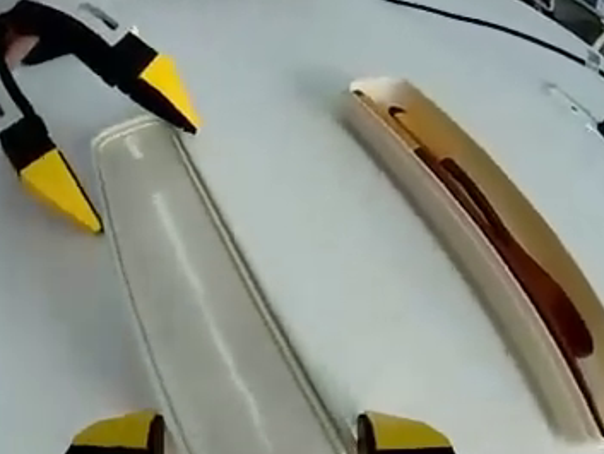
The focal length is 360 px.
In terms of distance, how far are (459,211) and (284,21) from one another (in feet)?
0.927

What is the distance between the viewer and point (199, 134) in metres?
0.209

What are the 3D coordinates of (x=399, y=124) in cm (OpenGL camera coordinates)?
(6.2, 6.4, -21.5)

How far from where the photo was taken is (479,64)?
1.069 ft

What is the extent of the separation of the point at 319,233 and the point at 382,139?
0.225 feet

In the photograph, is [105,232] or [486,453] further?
[105,232]

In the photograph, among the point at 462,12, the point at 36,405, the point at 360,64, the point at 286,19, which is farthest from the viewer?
the point at 462,12

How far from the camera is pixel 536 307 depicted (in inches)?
5.31

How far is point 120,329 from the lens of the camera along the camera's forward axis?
0.436 ft

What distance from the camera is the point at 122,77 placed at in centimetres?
16.8

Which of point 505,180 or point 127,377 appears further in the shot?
point 505,180

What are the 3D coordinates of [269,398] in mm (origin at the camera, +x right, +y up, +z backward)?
(-11, -63, -123)

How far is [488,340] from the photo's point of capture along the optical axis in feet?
0.475

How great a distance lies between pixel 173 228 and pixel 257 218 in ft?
0.134

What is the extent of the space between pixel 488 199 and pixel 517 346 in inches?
3.17

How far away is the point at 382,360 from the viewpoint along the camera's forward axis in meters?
0.137

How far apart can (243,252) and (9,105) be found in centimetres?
13.0

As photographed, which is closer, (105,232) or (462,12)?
(105,232)

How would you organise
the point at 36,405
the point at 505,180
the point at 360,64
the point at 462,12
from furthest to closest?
the point at 462,12 > the point at 360,64 > the point at 505,180 > the point at 36,405

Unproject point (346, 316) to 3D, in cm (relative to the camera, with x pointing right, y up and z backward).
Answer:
(1.9, -3.7, -14.7)

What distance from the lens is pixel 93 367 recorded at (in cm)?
12.1

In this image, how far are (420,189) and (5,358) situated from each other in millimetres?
219

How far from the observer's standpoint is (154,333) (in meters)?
0.134
